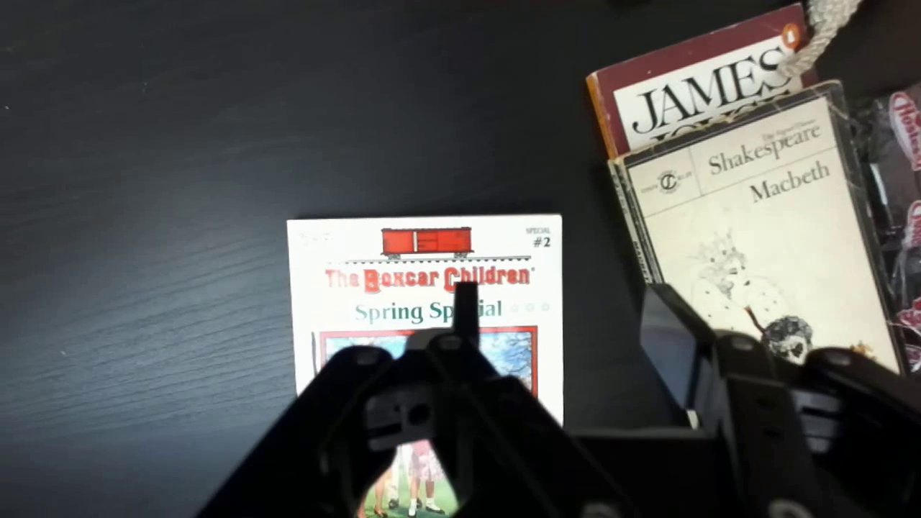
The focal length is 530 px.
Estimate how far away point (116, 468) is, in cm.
27.5
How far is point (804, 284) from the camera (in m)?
0.253
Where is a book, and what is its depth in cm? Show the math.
Position in the image: (746, 206)
Endpoints: (649, 276), (871, 225)
Size in the image = sqrt((871 - 649)^2 + (276 - 225)^2) = 228 px
True size ≈ 10.8 cm
Distance from the camera = focal length * true size / size in the image = 530 * 10.8 / 228 = 25.1 cm
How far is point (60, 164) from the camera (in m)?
0.258
